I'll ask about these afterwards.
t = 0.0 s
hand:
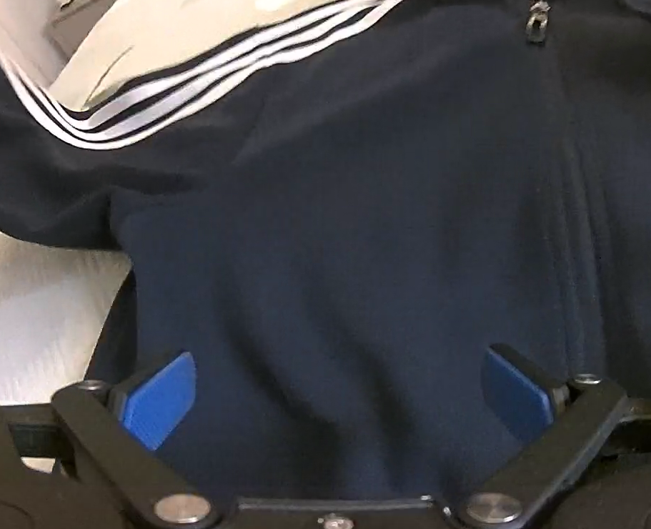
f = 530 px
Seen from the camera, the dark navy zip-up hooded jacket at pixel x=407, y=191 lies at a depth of 24 centimetres.
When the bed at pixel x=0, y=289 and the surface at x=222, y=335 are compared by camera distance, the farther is the bed at pixel x=0, y=289.
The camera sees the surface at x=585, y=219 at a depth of 19 centimetres.
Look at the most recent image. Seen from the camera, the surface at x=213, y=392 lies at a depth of 22 centimetres.
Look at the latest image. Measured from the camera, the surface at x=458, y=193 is 23 centimetres away.
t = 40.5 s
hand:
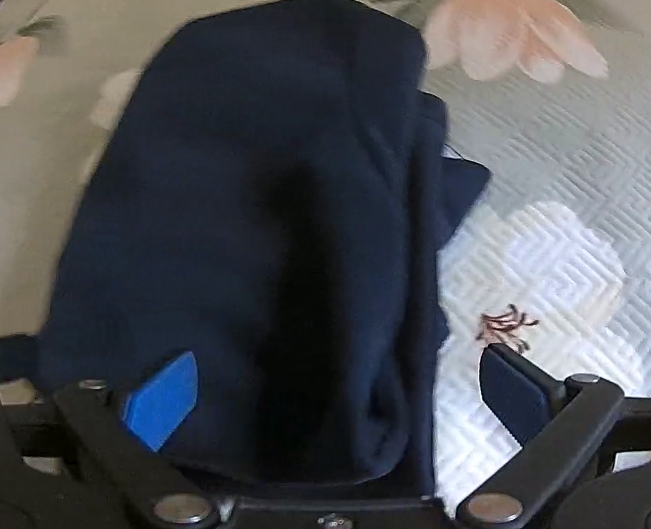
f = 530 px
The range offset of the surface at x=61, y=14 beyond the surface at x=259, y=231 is 31 centimetres.
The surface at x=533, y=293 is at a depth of 31 centimetres.
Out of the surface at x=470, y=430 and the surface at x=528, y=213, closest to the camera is the surface at x=470, y=430.
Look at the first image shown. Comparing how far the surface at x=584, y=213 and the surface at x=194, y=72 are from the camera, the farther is the surface at x=194, y=72.
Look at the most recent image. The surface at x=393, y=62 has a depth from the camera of 38 centimetres.
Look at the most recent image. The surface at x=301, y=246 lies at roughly 31 centimetres from the camera.
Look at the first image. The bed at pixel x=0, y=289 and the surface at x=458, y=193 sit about 34 centimetres from each other.
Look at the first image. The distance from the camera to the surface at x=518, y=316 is 19 centimetres.
